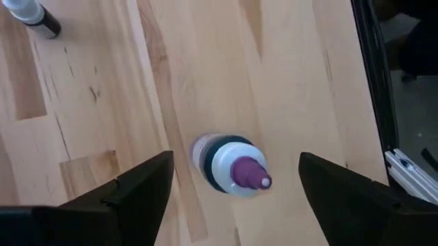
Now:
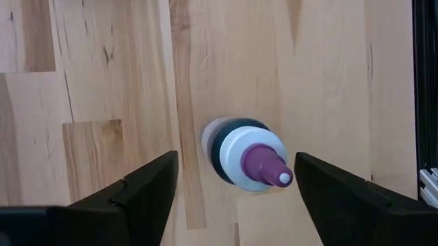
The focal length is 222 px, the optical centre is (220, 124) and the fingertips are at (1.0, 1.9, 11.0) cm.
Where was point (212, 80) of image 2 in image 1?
[193, 101]
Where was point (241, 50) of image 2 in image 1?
[215, 72]
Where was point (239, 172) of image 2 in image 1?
[230, 182]
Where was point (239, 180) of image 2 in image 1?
[231, 189]
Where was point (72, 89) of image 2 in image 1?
[65, 129]
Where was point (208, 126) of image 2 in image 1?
[197, 145]
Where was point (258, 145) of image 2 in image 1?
[243, 157]
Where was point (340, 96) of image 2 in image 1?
[308, 101]
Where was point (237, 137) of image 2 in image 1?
[225, 152]
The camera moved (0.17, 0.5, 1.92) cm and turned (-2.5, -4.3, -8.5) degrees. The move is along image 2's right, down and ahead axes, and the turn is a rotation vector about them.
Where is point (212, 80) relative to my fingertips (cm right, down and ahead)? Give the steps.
Match in image 1: (193, 101)
Lens distortion: small
With the camera's turn undone = (193, 101) rotated by (2.5, 4.3, 8.5) degrees = (214, 89)
Parallax in y = 89 - 80 = 9 px, too small to triangulate
Estimated depth ≈ 18.2 cm
Right of the camera = (x - centre x) · depth / focal length = (212 - 220) · 18.2 / 222 = -0.7 cm
Down from the camera = (y - centre y) · depth / focal length = (80 - 124) · 18.2 / 222 = -3.6 cm
From the fingertips = (right, down, depth) - fingertips = (-0.7, -3.6, 18.2) - (1.0, 1.9, 11.0) = (-1.7, -5.5, 7.2) cm
Would the fingertips close on that exact spot? no
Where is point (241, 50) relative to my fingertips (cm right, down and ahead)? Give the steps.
Match in image 1: (215, 72)
Lens distortion: small
With the camera's turn undone = (215, 72) rotated by (2.5, 4.3, 8.5) degrees = (240, 63)
Parallax in y = 63 - 50 = 13 px
Pixels from centre = 63 - 124 = -61 px
Depth = (focal length · move down - pixels from centre · move ahead) / parallax = (222 · 0.5 - (-61) · 1.92) / 13 = (111 - (-117.12)) / 13 = 228.12 / 13 = 17.5 cm
Right of the camera = (x - centre x) · depth / focal length = (241 - 220) · 17.5 / 222 = 1.7 cm
Down from the camera = (y - centre y) · depth / focal length = (50 - 124) · 17.5 / 222 = -5.8 cm
From the fingertips = (right, down, depth) - fingertips = (1.7, -5.8, 17.5) - (1.0, 1.9, 11.0) = (0.7, -7.7, 6.5) cm
Would the fingertips close on that exact spot? no
